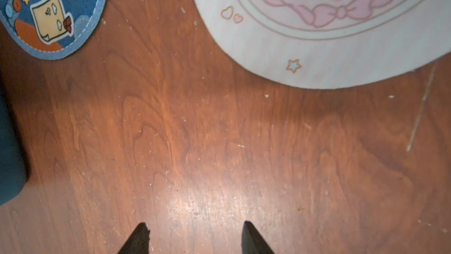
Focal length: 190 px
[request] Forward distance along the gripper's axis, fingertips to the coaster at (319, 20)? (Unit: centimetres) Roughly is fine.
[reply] 7
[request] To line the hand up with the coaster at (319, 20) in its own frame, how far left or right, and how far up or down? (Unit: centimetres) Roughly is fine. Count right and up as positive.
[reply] 7, 9
